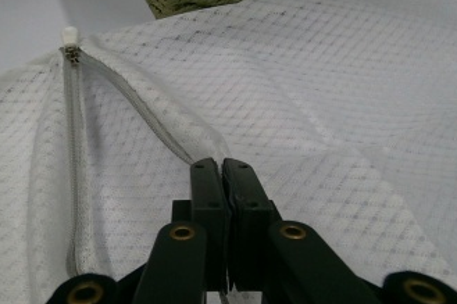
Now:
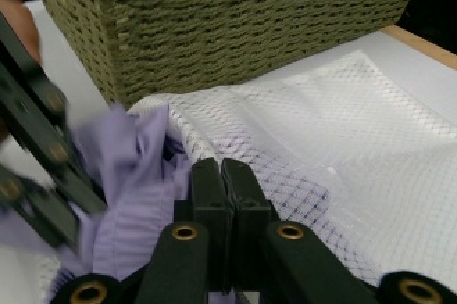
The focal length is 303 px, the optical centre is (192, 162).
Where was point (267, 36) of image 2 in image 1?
out of view
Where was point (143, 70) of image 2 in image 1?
out of view
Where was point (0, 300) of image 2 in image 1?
[3, 214]
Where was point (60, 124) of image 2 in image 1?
moved
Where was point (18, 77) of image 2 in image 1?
moved
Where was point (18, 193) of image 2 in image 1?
moved
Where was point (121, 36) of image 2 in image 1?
out of view
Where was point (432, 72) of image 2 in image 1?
out of view
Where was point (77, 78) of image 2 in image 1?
out of view
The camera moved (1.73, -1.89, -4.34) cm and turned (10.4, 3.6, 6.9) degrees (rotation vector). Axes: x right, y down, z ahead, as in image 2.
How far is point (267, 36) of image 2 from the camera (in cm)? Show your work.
In image 1: out of view, so can't triangulate
Estimated depth ≈ 27.4 cm
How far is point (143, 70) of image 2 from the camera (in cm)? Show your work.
In image 1: out of view, so can't triangulate
Estimated depth ≈ 22.6 cm
